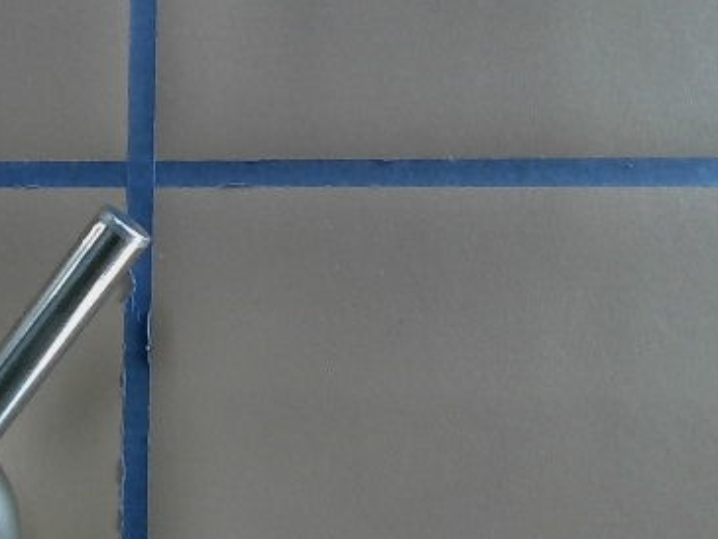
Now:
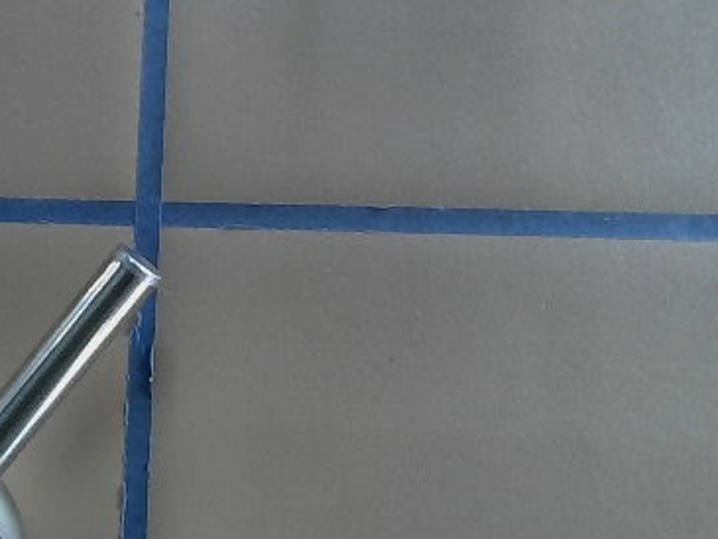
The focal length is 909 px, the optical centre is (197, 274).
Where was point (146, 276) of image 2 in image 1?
[134, 238]
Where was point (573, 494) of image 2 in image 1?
[597, 460]
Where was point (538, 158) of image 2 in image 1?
[555, 102]
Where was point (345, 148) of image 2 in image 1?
[347, 98]
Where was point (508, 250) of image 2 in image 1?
[524, 202]
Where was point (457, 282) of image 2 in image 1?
[470, 237]
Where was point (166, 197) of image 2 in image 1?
[159, 156]
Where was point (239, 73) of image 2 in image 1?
[233, 22]
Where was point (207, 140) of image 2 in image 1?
[201, 94]
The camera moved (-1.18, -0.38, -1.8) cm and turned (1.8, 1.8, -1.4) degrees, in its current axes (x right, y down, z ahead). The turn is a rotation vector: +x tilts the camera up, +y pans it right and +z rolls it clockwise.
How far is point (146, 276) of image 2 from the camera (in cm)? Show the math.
In image 1: (134, 238)
Lens distortion: small
Corrected for the turn = (134, 238) rotated by (-1.8, -1.8, 1.4) degrees = (106, 265)
Shift in x = 106 − 146 = -40 px
Pixels from centre = 106 − 197 = -91 px
Depth = (focal length × move right − pixels from centre × move ahead) / shift = (909 × (-1.18) − (-91) × (-1.8)) / (-40) = (-1072.62 − 163.8) / (-40) = -1236.42 / (-40) = 30.9 cm
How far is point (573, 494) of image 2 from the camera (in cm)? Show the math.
In image 1: (597, 460)
Lens distortion: small
Corrected for the turn = (597, 460) rotated by (-1.8, -1.8, 1.4) degrees = (561, 497)
Shift in x = 561 − 573 = -12 px
Pixels from centre = 561 − 197 = 364 px
Depth = (focal length × move right − pixels from centre × move ahead) / shift = (909 × (-1.18) − 364 × (-1.8)) / (-12) = (-1072.62 − (-655.2)) / (-12) = -417.42 / (-12) = 34.8 cm
